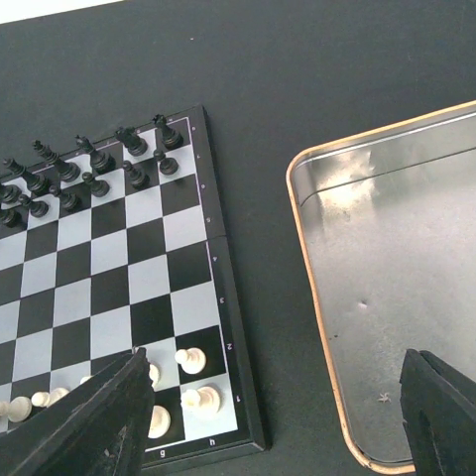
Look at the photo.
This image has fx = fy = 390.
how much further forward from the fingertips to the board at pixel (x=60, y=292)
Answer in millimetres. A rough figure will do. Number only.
173
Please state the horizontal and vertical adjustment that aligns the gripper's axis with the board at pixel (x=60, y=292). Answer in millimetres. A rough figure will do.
162 left and 94 down
